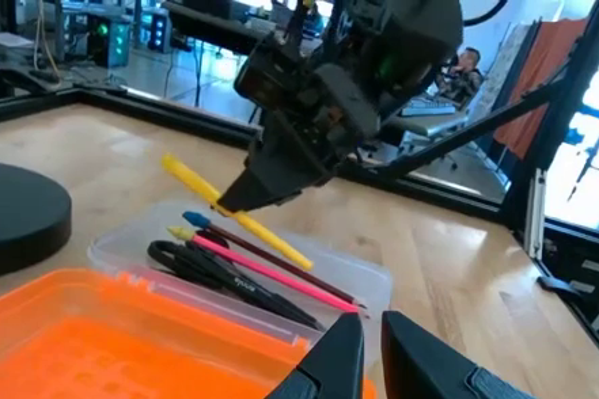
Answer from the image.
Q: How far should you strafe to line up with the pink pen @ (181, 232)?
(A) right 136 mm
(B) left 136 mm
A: (B) left 136 mm
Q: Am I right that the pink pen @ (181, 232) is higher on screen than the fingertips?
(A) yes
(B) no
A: (A) yes
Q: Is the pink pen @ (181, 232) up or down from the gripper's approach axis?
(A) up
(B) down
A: (B) down
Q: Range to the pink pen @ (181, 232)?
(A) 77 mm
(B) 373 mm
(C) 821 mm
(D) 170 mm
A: (B) 373 mm
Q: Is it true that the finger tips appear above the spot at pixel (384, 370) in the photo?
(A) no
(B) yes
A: (B) yes
